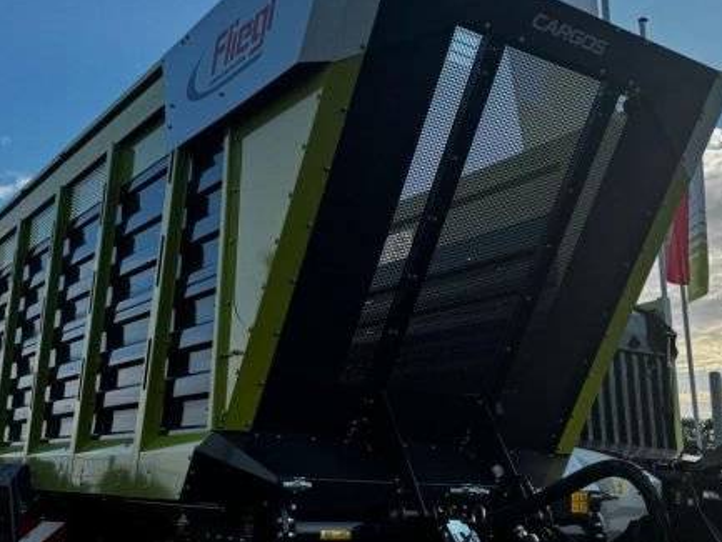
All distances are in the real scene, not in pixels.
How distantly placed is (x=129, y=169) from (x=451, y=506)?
2424mm

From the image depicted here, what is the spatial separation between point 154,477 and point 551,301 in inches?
73.8

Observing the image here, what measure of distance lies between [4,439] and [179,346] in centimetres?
290

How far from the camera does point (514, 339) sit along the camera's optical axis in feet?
14.2

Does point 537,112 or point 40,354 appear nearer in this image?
point 537,112

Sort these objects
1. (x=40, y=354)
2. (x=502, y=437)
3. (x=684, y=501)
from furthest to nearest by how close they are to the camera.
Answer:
1. (x=40, y=354)
2. (x=502, y=437)
3. (x=684, y=501)

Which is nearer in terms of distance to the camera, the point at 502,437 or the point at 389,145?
the point at 389,145

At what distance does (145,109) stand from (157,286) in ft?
3.27

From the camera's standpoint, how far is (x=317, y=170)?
11.6 ft

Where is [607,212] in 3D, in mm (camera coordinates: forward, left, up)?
(4298, -1079, 254)

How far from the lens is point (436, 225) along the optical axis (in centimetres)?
394

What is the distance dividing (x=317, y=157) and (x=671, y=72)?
1633mm

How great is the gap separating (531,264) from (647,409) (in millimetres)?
3587

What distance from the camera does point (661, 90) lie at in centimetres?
416

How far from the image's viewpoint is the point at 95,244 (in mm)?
5299

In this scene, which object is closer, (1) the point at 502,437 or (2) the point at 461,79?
(2) the point at 461,79

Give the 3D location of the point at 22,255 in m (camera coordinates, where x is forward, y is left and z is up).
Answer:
(6.57, 2.19, 0.09)

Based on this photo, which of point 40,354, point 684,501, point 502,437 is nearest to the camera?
point 684,501

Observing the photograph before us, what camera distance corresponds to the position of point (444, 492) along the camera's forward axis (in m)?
3.89

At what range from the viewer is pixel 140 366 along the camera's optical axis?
14.8ft

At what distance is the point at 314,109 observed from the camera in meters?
3.50

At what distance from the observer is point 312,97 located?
3518 millimetres

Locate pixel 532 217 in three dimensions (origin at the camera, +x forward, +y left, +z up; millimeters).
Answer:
(4180, -728, 225)
